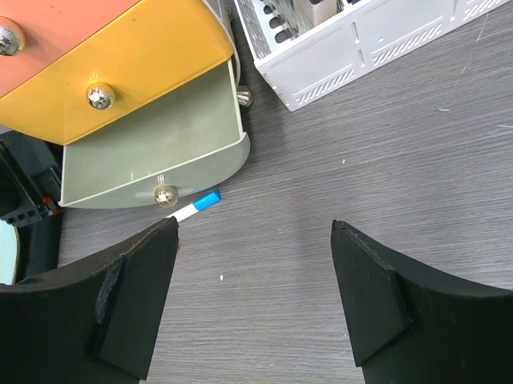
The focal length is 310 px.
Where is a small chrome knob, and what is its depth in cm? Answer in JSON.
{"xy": [100, 94], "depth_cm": 25.4}
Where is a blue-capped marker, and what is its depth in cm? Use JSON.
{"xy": [212, 198], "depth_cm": 34.6}
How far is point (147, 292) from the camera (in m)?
0.113
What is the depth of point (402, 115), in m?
0.285
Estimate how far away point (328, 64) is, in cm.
27.9
